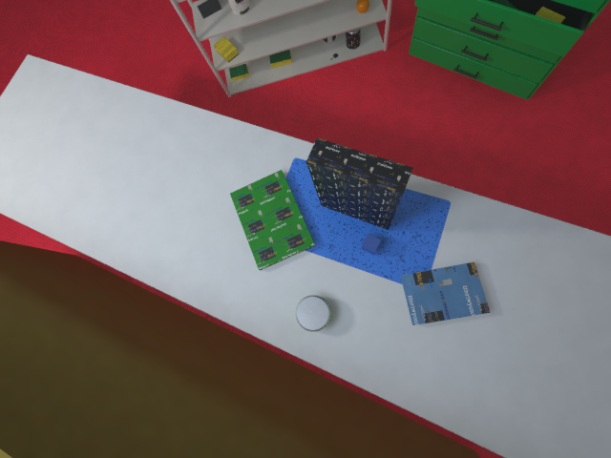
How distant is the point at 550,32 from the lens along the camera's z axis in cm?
111.9

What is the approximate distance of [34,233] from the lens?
175.2 cm

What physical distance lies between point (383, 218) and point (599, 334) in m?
0.525

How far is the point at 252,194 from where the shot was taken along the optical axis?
2.913ft

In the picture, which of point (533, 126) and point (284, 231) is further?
point (533, 126)

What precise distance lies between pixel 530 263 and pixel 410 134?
38.08 inches

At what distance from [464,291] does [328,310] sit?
31.7 cm

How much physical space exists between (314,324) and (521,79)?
1.445 meters

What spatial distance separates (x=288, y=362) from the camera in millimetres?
1350

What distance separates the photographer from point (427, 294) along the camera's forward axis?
759 millimetres

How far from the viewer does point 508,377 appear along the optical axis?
708 millimetres

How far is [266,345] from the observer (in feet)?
4.670

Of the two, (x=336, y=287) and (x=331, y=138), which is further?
(x=331, y=138)

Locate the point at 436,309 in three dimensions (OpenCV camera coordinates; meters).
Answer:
(0.304, 0.187, 0.748)

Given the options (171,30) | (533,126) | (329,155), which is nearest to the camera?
(329,155)

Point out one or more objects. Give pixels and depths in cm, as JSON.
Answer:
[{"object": "box", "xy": [357, 182], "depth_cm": 60.0}, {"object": "can", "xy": [313, 313], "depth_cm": 77.0}, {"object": "block", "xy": [370, 244], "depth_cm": 78.6}, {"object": "book", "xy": [444, 294], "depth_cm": 75.4}]

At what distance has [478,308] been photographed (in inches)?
28.94

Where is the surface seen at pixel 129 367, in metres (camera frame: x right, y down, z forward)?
(-0.388, 0.306, 0.711)
